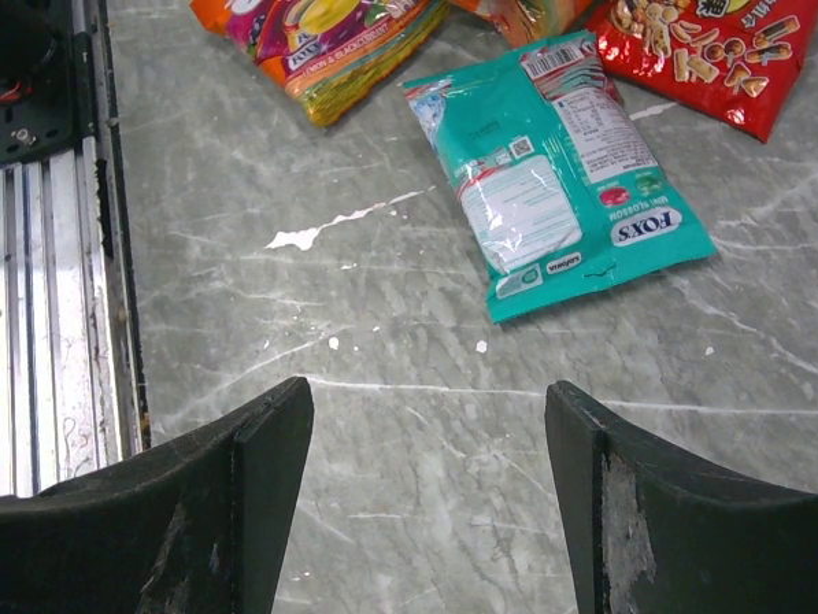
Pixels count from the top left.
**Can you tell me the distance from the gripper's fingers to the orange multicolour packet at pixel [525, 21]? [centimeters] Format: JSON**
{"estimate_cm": 31.0}

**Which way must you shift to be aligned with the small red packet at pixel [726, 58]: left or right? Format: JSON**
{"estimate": "right"}

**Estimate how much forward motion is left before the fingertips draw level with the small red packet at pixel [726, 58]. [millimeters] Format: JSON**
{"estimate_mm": 259}

